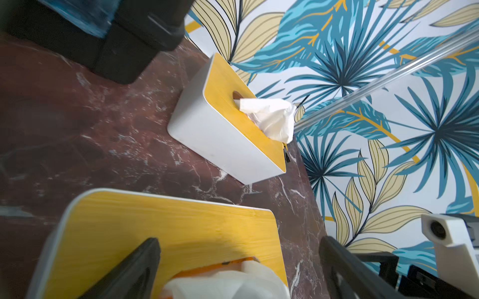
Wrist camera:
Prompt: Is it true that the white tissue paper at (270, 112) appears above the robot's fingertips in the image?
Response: yes

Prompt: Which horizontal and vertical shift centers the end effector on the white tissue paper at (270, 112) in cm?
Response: right by 5.0cm, up by 1.6cm

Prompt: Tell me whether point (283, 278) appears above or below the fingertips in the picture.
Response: below

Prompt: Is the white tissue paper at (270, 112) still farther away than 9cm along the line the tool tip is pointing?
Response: yes

